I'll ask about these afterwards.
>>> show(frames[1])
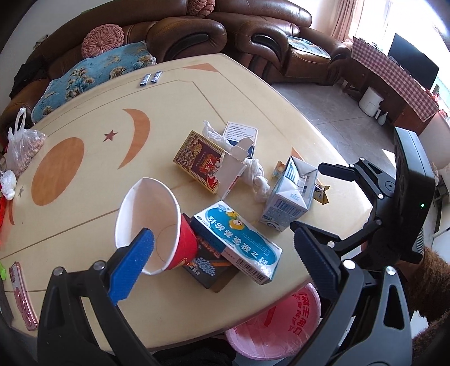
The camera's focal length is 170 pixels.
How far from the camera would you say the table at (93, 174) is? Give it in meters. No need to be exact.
The table at (93, 174) sits 0.26 m from the camera.
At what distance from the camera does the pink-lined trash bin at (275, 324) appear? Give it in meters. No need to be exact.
The distance between the lens and the pink-lined trash bin at (275, 324) is 0.43 m.
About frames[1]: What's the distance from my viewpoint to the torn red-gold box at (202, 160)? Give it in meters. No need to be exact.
The camera's distance to the torn red-gold box at (202, 160) comes out to 0.25 m.
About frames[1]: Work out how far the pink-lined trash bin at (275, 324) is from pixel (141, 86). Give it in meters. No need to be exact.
The direct distance between the pink-lined trash bin at (275, 324) and pixel (141, 86) works out to 0.90 m.
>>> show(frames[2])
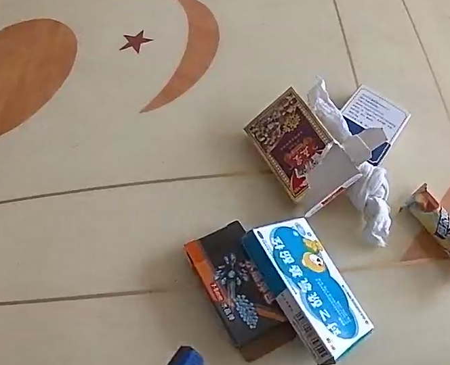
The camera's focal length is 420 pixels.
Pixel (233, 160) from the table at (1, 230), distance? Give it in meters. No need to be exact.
Straight-line distance, pixel (233, 160) to the table at (1, 230): 0.24 m.
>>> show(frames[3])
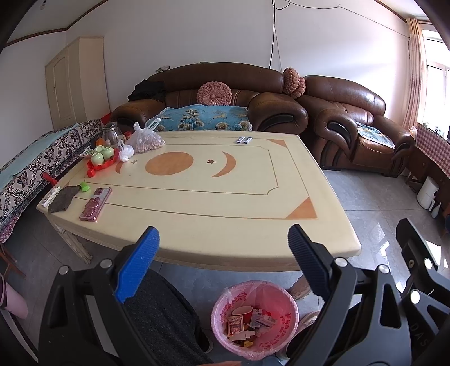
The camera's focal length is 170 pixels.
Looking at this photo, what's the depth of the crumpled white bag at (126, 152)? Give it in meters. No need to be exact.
The camera sees the crumpled white bag at (126, 152) at a depth of 0.71 m.
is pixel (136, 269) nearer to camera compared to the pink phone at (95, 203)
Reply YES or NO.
YES.
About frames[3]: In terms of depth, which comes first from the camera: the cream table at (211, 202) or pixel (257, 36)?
Between the cream table at (211, 202) and pixel (257, 36), the one that comes first in depth is the cream table at (211, 202).
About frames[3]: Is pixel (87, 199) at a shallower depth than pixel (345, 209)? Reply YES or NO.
YES.
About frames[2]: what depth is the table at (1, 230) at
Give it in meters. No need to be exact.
Measured from the camera, the table at (1, 230) is 0.37 m away.
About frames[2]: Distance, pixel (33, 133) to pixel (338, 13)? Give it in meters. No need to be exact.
The Euclidean distance from pixel (33, 133) to pixel (338, 13) measures 0.38 m.
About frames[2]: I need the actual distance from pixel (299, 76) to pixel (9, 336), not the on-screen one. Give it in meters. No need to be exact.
Taking depth into account, pixel (299, 76) and pixel (9, 336) are 0.39 m apart.
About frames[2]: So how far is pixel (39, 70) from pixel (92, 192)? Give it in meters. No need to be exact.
The distance separating pixel (39, 70) and pixel (92, 192) is roughly 0.19 m.
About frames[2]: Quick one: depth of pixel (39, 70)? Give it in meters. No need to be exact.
Pixel (39, 70) appears at a camera distance of 0.46 m.
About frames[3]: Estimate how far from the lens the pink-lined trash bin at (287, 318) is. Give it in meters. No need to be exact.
The estimated depth of the pink-lined trash bin at (287, 318) from the camera is 0.40 m.
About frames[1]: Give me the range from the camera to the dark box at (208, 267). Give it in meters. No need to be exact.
Measured from the camera, the dark box at (208, 267) is 0.18 m away.
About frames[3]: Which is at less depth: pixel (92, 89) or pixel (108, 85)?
In the depth comparison of pixel (92, 89) and pixel (108, 85), the closer one is pixel (92, 89).
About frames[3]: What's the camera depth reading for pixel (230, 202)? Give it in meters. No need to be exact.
From the lens, pixel (230, 202) is about 0.50 m away.
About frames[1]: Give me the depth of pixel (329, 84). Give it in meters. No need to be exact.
The photo places pixel (329, 84) at a depth of 1.58 m.
